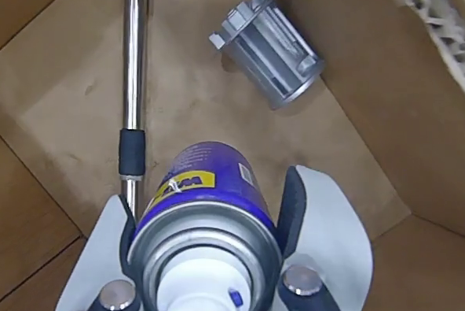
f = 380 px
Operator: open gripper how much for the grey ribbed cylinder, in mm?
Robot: 43 millimetres
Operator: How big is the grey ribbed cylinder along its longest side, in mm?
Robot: 69 millimetres
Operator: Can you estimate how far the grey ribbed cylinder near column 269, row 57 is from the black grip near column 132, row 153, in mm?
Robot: 115 millimetres
